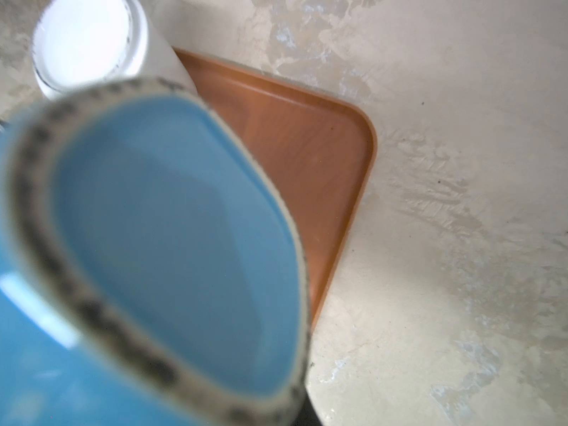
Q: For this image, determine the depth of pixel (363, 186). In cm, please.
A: 18.8
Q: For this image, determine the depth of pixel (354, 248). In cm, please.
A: 19.9
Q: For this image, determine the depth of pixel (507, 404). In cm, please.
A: 18.5
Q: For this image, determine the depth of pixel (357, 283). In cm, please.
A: 19.7
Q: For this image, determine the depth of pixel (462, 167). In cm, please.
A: 20.0
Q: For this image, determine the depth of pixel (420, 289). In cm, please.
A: 19.4
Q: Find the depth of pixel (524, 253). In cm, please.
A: 19.2
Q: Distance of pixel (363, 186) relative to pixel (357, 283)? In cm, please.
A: 7.1
